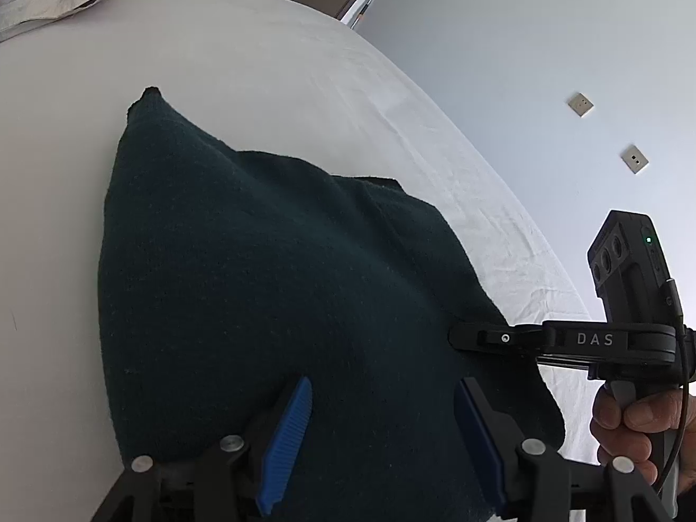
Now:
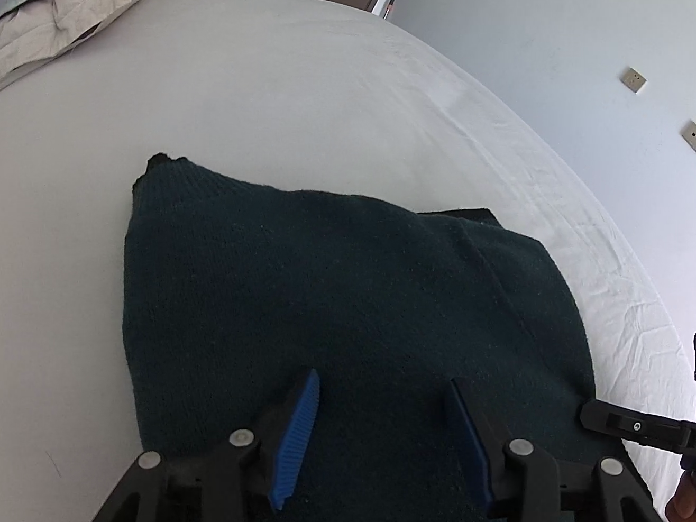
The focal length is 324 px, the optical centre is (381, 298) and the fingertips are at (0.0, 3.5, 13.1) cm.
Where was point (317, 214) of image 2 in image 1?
[254, 168]
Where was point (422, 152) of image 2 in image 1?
[354, 141]
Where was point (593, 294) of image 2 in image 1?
[498, 269]
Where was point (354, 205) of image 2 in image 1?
[283, 163]
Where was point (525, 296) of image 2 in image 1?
[416, 240]
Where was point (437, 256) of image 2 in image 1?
[343, 205]
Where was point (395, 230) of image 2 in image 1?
[313, 183]
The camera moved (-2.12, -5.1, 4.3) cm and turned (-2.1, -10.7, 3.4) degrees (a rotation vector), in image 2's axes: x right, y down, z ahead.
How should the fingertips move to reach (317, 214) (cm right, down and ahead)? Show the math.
Same point in image 1: (254, 168)
Lens distortion: too large to triangulate
Depth by eye ≈ 14.7 cm
Right of the camera ≈ -3.0 cm
Down from the camera ≈ -4.0 cm
Offset = (right, down, depth) − fingertips = (-3.0, -4.0, 14.7) − (0.0, 3.5, 13.1) = (-3.0, -7.5, 1.6) cm
Between the fingers? no
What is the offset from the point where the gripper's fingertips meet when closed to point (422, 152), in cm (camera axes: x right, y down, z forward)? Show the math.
Same point in image 1: (354, 141)
Lens distortion: too large to triangulate
Depth by eye ≈ 29.1 cm
Right of the camera ≈ 4.0 cm
Down from the camera ≈ -14.3 cm
Offset = (right, down, depth) − fingertips = (4.0, -14.3, 29.1) − (0.0, 3.5, 13.1) = (4.0, -17.8, 16.0) cm
Between the fingers? no
